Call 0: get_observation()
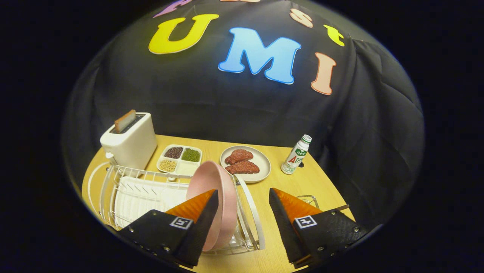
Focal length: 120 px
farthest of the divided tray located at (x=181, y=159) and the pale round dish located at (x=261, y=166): The pale round dish
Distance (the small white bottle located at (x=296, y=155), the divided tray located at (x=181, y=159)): 44.3cm
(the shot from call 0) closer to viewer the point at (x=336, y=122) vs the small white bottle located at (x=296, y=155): The small white bottle located at (x=296, y=155)
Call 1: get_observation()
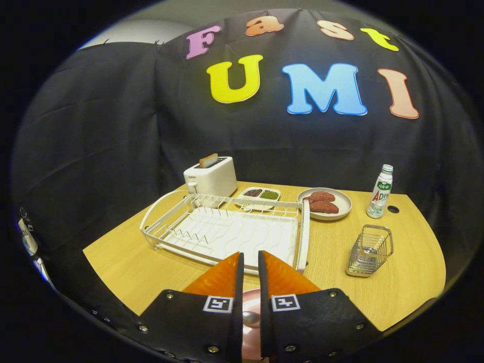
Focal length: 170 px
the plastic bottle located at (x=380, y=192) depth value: 37.3cm
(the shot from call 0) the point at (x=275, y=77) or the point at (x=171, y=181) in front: The point at (x=171, y=181)
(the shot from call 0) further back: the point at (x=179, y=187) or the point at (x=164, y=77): The point at (x=164, y=77)
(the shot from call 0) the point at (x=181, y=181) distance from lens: 33.8cm
